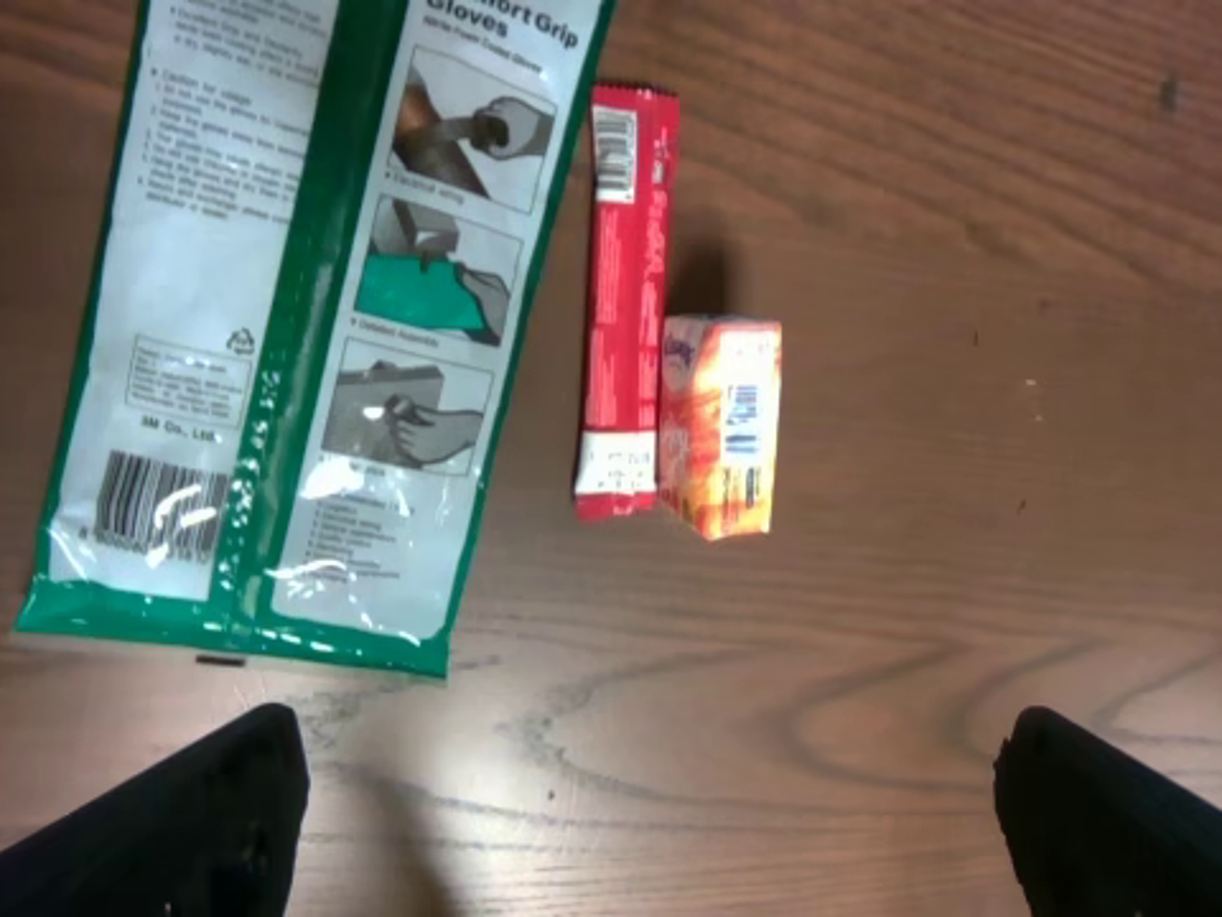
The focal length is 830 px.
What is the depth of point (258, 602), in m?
0.280
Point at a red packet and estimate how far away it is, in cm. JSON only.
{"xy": [632, 294], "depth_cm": 30.3}
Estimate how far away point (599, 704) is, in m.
0.345
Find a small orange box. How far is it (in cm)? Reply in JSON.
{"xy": [721, 424], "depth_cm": 27.9}
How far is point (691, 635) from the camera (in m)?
0.351
